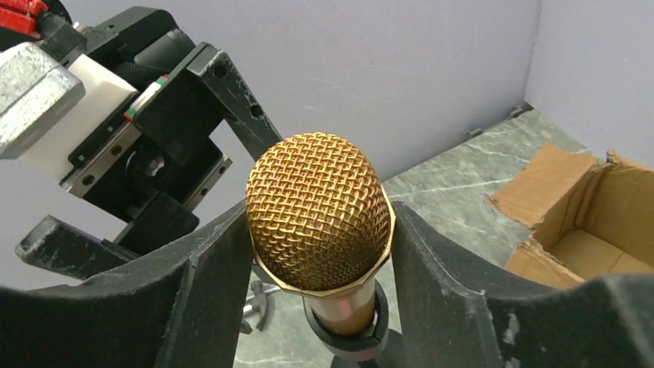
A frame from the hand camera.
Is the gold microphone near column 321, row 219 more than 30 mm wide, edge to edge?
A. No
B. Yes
B.
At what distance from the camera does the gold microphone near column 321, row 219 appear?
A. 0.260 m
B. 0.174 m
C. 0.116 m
C.
